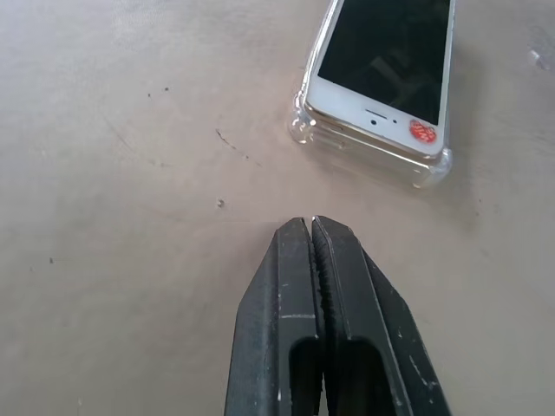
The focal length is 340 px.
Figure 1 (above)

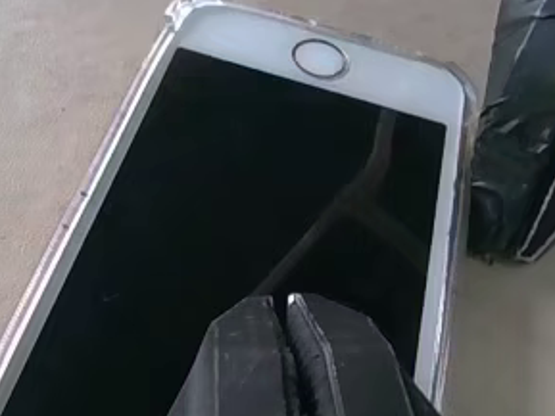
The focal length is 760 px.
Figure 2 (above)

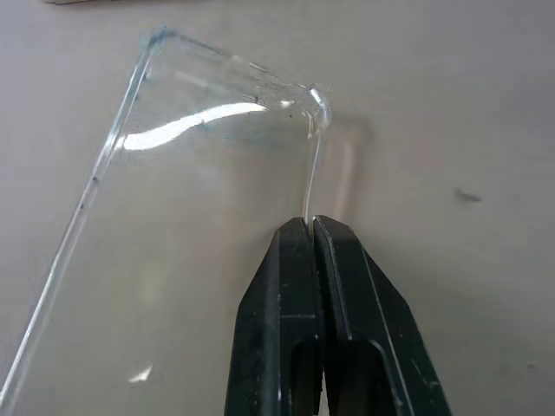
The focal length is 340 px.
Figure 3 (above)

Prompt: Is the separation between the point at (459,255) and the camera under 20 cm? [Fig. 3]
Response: Yes.

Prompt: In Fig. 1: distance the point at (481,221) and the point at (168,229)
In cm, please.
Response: 10.8 cm.

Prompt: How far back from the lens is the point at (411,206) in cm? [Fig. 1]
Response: 11.8 cm.

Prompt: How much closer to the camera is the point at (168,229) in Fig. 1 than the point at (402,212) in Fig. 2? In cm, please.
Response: 3.7 cm.

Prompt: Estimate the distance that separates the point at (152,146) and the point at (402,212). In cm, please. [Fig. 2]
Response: 4.4 cm.

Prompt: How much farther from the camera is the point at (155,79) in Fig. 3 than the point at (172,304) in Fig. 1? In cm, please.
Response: 4.1 cm.

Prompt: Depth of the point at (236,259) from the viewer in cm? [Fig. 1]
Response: 9.3 cm.

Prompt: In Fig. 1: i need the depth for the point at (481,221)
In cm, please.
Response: 12.3 cm.

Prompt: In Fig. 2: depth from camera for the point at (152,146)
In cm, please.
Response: 12.9 cm.

